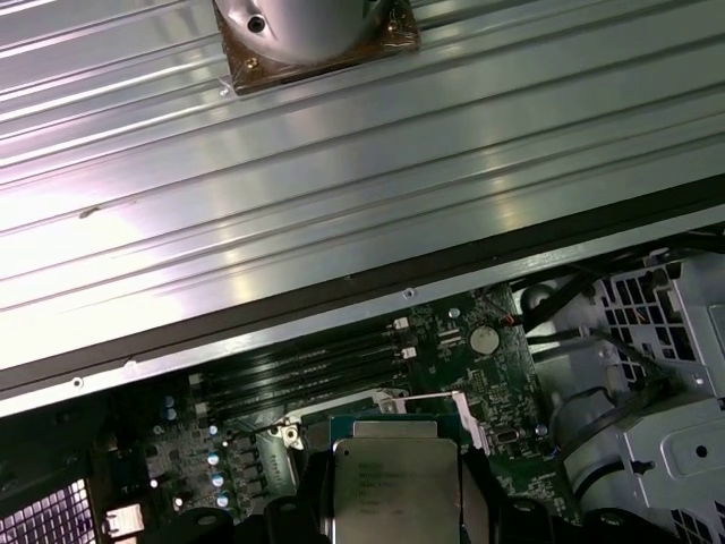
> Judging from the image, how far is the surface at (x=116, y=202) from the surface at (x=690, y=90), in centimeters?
48.1 cm
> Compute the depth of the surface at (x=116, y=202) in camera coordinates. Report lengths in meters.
0.375 m
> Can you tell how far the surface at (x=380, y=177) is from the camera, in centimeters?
36.8 cm
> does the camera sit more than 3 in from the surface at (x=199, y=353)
yes
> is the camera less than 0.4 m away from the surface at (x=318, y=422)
yes
